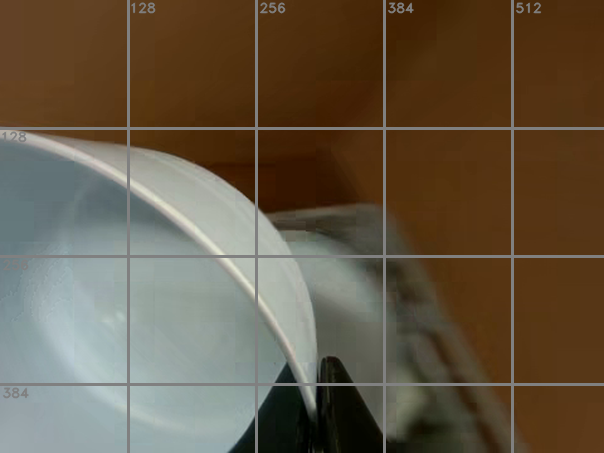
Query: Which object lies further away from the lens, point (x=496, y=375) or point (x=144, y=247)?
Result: Point (x=496, y=375) is more distant.
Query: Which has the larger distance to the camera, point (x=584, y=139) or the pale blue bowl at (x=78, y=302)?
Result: Point (x=584, y=139) sits farther back.
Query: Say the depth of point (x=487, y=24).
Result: The camera is 0.392 m from point (x=487, y=24).
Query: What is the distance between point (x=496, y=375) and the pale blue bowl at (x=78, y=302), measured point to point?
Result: 0.449 m or so.
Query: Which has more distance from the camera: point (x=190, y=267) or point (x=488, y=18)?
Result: Looks like point (x=488, y=18).
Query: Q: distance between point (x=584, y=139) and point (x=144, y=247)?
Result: Somewhere around 0.379 m.
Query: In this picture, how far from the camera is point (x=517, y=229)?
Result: The depth is 0.411 m.
